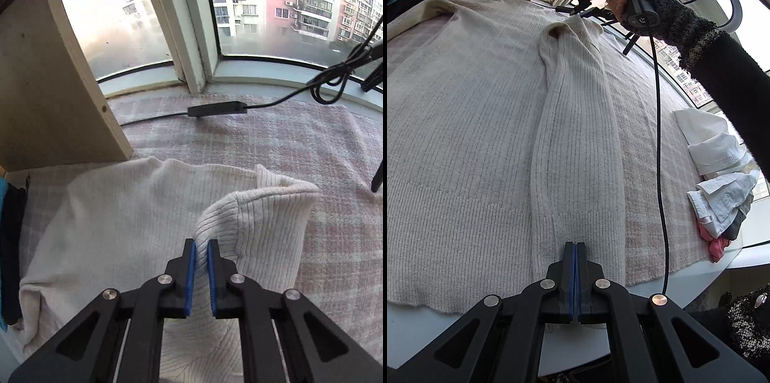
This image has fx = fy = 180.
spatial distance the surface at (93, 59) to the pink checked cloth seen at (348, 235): 44.0 cm
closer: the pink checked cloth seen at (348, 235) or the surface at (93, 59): the pink checked cloth seen at (348, 235)
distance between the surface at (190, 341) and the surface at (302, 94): 29.9 cm
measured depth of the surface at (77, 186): 19.6 cm
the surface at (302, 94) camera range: 18.3 cm
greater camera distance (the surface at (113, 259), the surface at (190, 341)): the surface at (113, 259)
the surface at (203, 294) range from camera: 11.1 cm
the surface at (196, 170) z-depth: 17.7 cm
